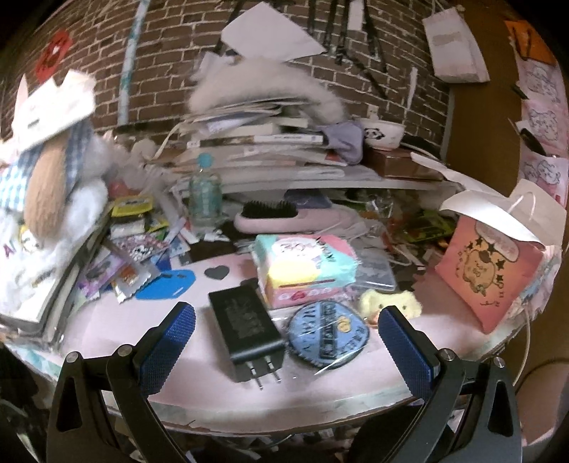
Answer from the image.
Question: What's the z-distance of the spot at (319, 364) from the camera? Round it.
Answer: About 14 centimetres.

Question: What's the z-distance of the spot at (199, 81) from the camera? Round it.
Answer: About 39 centimetres.

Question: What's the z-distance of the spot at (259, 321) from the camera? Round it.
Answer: About 14 centimetres.

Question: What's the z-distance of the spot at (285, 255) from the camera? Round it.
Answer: About 19 centimetres.

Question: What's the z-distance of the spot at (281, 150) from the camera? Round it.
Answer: About 36 centimetres.

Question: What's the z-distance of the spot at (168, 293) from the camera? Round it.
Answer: About 20 centimetres.

